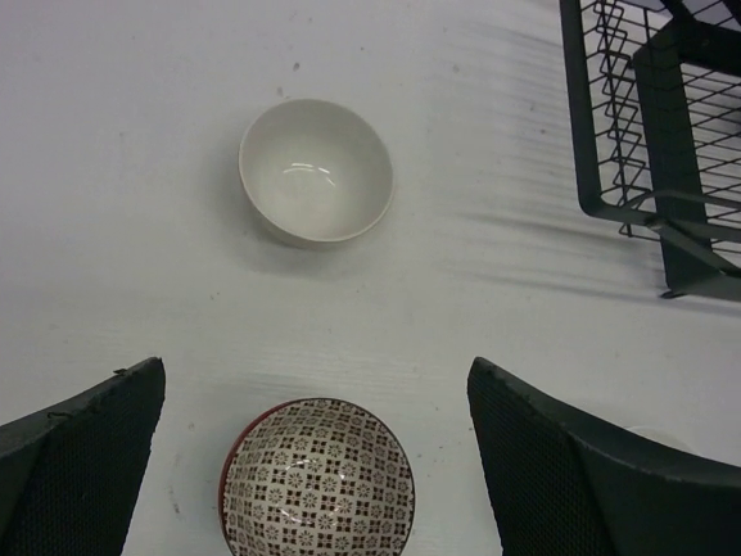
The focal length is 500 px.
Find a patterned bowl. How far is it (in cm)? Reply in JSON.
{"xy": [320, 498], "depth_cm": 34.3}
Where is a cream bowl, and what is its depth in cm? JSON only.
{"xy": [315, 172], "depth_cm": 42.9}
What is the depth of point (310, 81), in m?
0.45
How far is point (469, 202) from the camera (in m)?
0.46
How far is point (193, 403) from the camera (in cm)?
35.9
